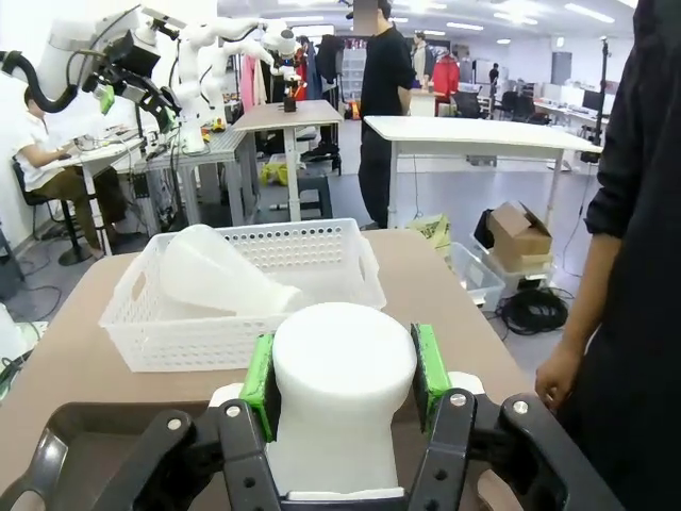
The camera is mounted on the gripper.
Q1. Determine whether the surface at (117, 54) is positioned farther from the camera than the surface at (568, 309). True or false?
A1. false

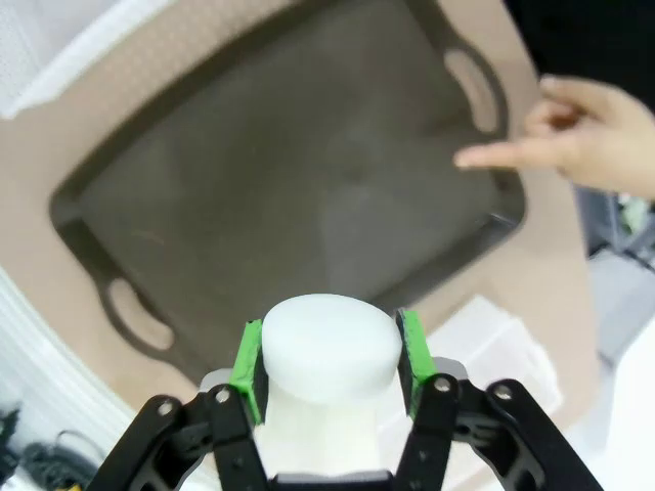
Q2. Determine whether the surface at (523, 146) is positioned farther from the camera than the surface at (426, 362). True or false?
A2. true

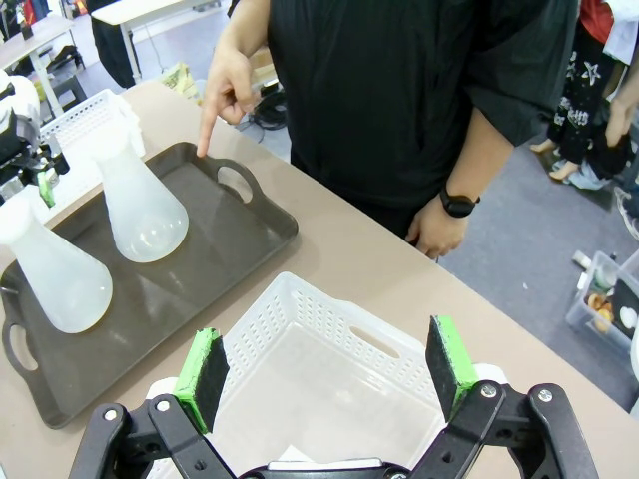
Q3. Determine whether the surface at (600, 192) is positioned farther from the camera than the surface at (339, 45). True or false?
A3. true

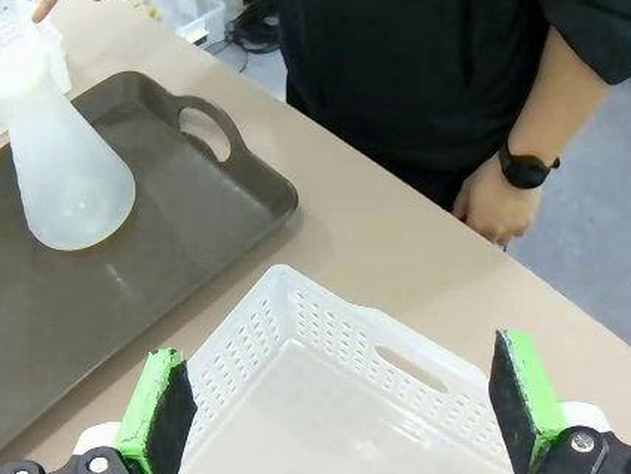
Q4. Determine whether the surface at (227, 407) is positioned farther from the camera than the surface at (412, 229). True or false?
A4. false

